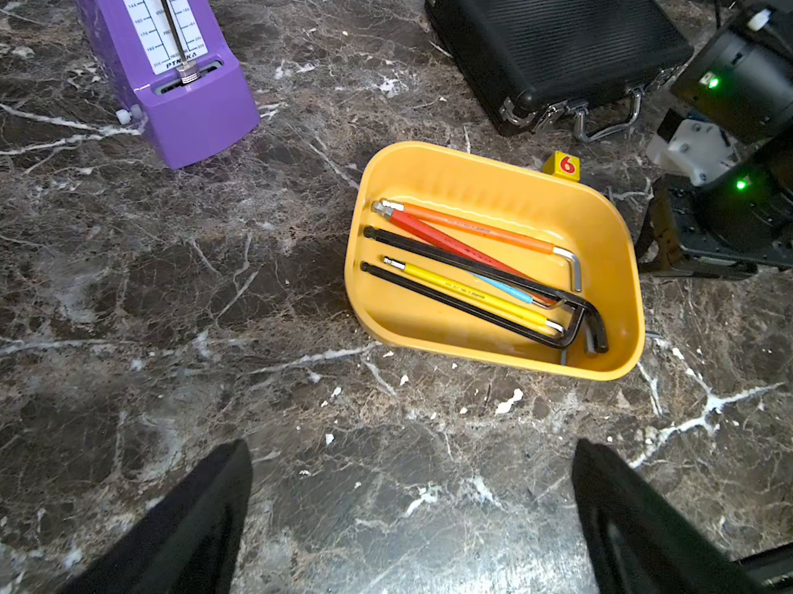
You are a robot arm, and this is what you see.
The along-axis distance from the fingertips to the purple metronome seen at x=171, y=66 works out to 0.248 metres.
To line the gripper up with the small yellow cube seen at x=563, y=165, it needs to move 0.154 metres right.
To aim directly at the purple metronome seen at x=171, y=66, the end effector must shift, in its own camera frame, up.
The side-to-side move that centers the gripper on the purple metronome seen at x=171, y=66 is 0.184 metres left.
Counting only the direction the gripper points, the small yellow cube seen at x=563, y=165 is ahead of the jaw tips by 0.330 metres.
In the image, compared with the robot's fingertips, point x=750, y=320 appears higher.
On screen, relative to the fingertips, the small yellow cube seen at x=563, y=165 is higher.
